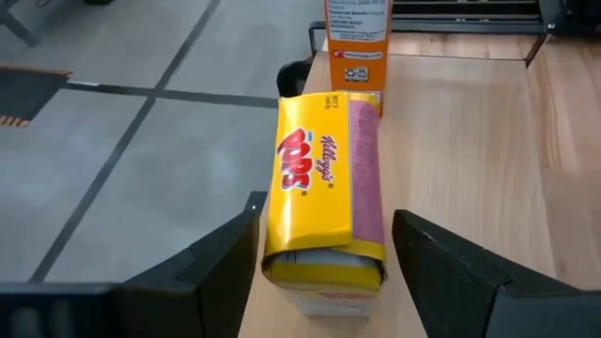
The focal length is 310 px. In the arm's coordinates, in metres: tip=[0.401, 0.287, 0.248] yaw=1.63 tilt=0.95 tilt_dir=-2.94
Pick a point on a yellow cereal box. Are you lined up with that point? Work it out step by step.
Yellow cereal box: at (324, 242)
Spot straight below the gripper: (330, 224)
Offset right in the image: about 0.000 m
Offset up in the image: about -0.014 m
Image right, in the arm's axes = (cos(yaw), sin(yaw)) = (cos(1.63), sin(1.63)) = (-0.059, 0.998)
Image up, in the arm's axes = (-sin(yaw), cos(yaw)) = (-0.998, -0.059)
Move = offset right * image right + offset up * image up = 0.000 * (-0.059, 0.998) + (-0.014) * (-0.998, -0.059) = (0.014, 0.001) m
Target = tip + move = (0.401, 0.287) + (0.014, 0.001) = (0.415, 0.288) m
Length of the move = sqrt(0.014^2 + 0.001^2) = 0.014 m
Lined up (within 0.02 m)? 0.014 < 0.02, so yes
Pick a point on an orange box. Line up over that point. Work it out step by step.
Orange box: at (358, 18)
Spot straight below the gripper: (330, 224)
Offset right in the image: about 0.023 m
Offset up in the image: about 0.140 m
Image right, in the arm's axes = (cos(yaw), sin(yaw)) = (cos(1.63), sin(1.63)) = (-0.059, 0.998)
Image up, in the arm's axes = (-sin(yaw), cos(yaw)) = (-0.998, -0.059)
Move = offset right * image right + offset up * image up = 0.023 * (-0.059, 0.998) + 0.140 * (-0.998, -0.059) = (-0.141, 0.015) m
Target = tip + move = (0.401, 0.287) + (-0.141, 0.015) = (0.260, 0.302) m
Length of the move = sqrt((-0.141)^2 + 0.015^2) = 0.142 m
Lined up before the move (within 0.02 m)? 0.142 >= 0.02, so no
